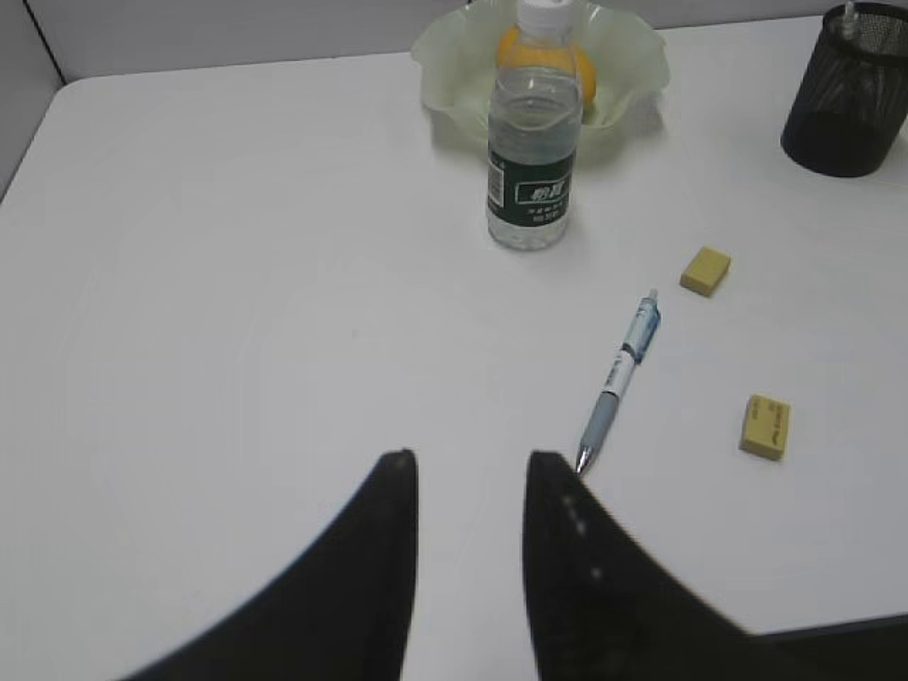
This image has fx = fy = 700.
- If the arm must approach the small yellow eraser located at [763, 436] from the side without crossing over the bottle located at [536, 102] in the image, should it come from the right or left?
[A] left
[B] right
- B
- To check whether a tray fits between them, you run a ruler from the bottle located at [536, 102] toward the small yellow eraser located at [763, 436]. Which way in the picture does it point, right or left?
[A] left
[B] right
- B
